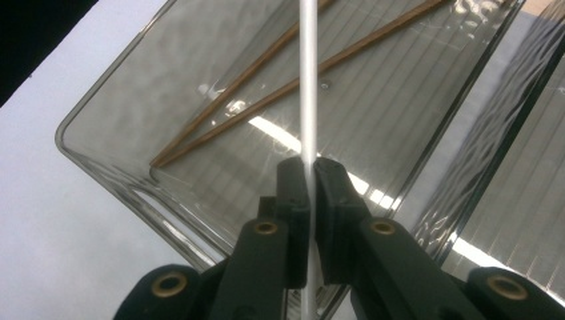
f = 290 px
The distance separating pixel <525, 48> and the bin floor @ <280, 138> is roughly 17.5 cm.
The depth of the bin floor @ <280, 138> is 20.5 cm.
The vector from pixel <131, 116> to pixel <124, 119> has a length of 0.5 cm.
From the look of it, pixel <537, 115> is 18.0 cm from the camera.
Between pixel <15, 79> and pixel <369, 130>, the distance is 32.9 cm.
The actual distance between pixel <348, 250> and pixel <537, 115> is close to 18.6 cm.
